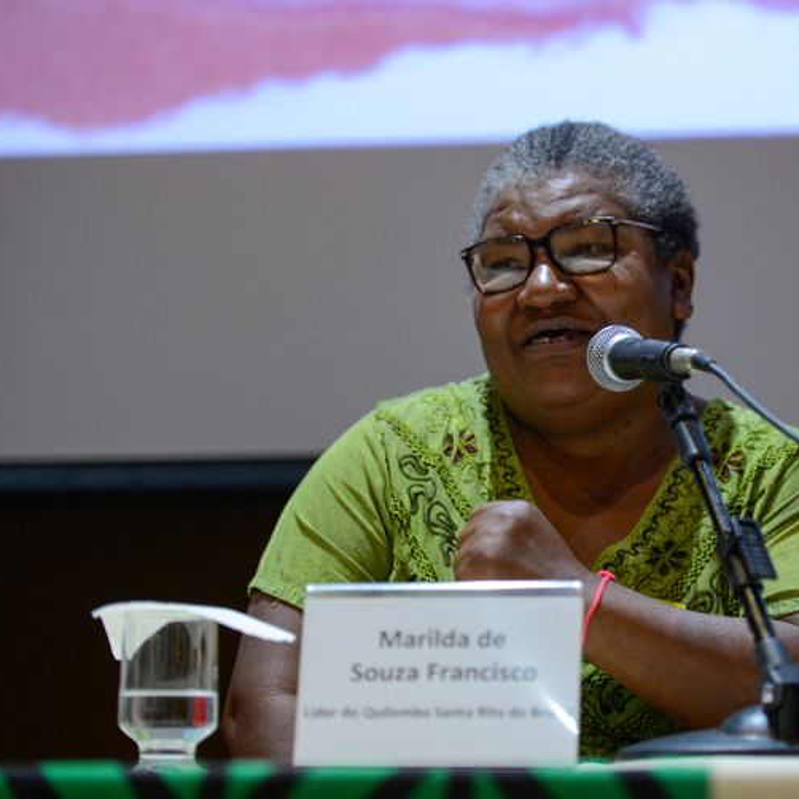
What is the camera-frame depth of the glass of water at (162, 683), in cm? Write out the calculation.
Edge pixels: (167, 619), (167, 768)
Actual size parallel to the image plane ≈ 8.5 cm
Apparent size = 768 − 619 = 149 px
Focal length ≈ 5330 px
Distance from the camera = focal length × actual size ÷ apparent size = 5330 × 8.5 ÷ 149 = 304.1 cm
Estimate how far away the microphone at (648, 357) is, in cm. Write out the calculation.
Edge pixels: (591, 338), (702, 372)
Actual size parallel to the image plane ≈ 6.9 cm
Apparent size = √((702 − 591)² + (372 − 338)²) = 116 px
Distance from the camera = focal length × actual size ÷ apparent size = 5330 × 6.9 ÷ 116 = 317.0 cm
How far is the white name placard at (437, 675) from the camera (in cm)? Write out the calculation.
Edge pixels: (299, 673), (580, 673)
Actual size parallel to the image plane ≈ 15.8 cm
Apparent size = 580 − 299 = 281 px
Distance from the camera = focal length × actual size ÷ apparent size = 5330 × 15.8 ÷ 281 = 299.7 cm
